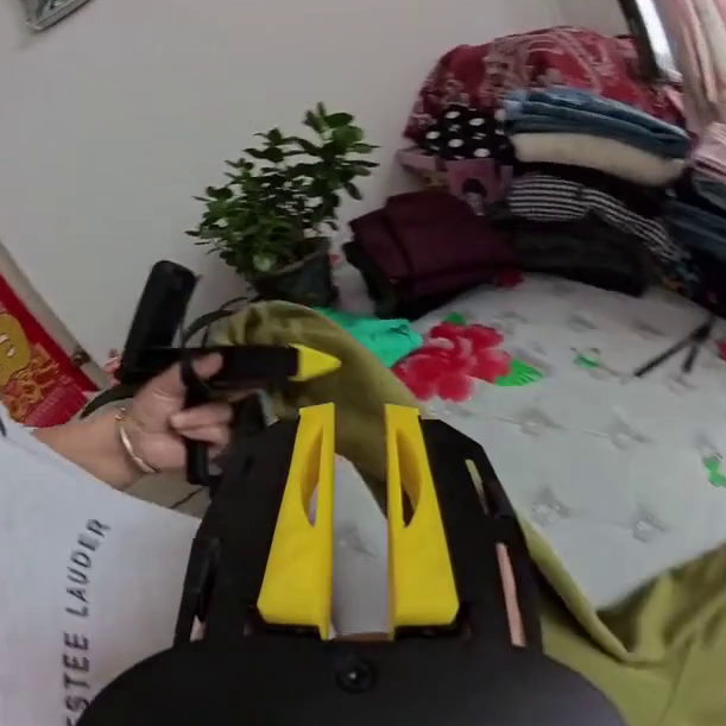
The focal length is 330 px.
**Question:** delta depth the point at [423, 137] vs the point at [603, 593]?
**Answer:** 40.9in

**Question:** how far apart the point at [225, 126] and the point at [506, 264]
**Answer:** 49.0in

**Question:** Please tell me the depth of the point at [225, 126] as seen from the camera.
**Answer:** 45.9in

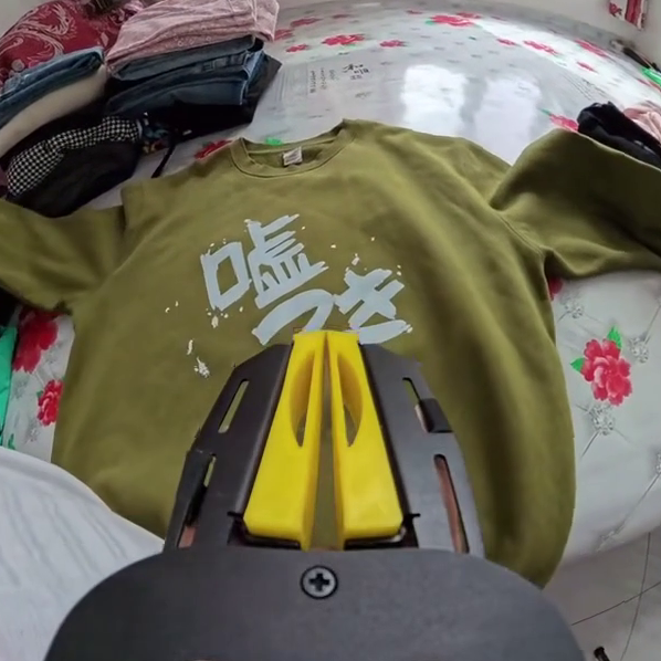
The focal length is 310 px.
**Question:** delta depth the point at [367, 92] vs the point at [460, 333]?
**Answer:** 15.4in

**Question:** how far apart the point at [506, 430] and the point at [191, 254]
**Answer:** 23.8in

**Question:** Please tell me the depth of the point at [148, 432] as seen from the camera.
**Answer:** 17.0in

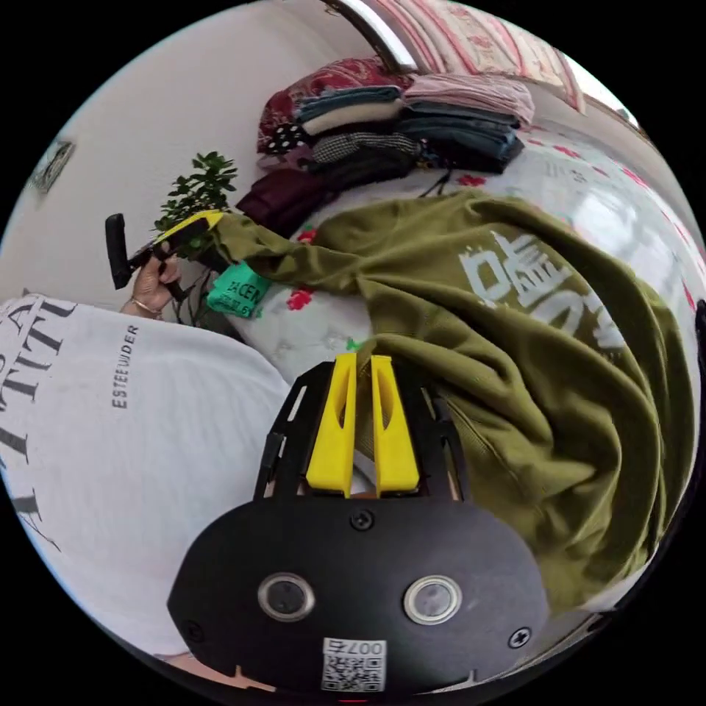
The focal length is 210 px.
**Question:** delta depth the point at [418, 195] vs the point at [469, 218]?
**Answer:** 6.1in

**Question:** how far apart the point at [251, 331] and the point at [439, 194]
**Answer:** 32.7in

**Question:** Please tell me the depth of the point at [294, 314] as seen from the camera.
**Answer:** 23.6in

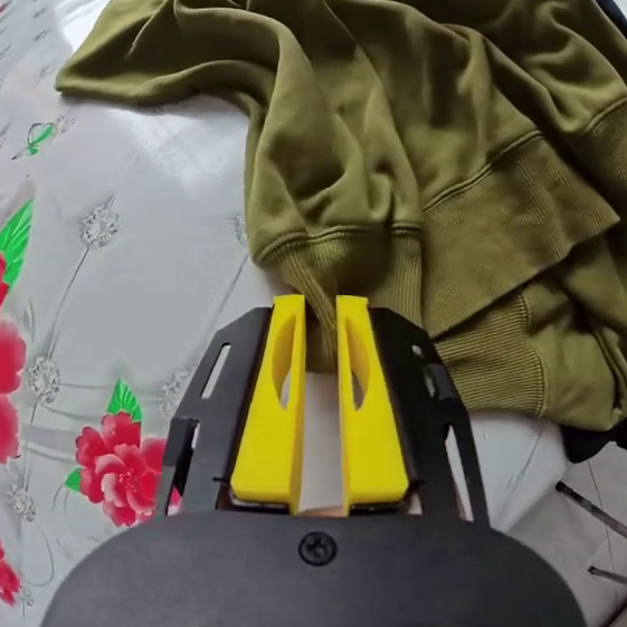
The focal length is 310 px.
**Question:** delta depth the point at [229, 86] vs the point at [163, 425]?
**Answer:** 1.8in

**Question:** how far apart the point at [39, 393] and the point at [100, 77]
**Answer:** 15.3in

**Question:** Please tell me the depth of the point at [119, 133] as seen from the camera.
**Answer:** 10.8in

